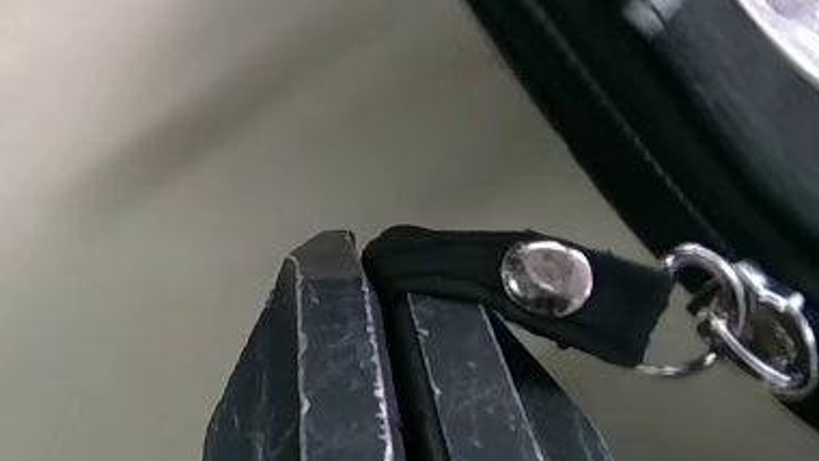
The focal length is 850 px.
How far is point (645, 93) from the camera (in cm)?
8.6
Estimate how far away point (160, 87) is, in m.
0.179
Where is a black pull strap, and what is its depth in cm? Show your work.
Position in the image: (611, 300)
Edges: (376, 241), (655, 321)
Apparent span = sqrt((655 - 376)**2 + (321 - 241)**2) = 290 px
True span ~ 2.6 cm
Depth = focal length * true span / apparent span = 850 * 2.6 / 290 = 7.6 cm
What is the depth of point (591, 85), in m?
0.086
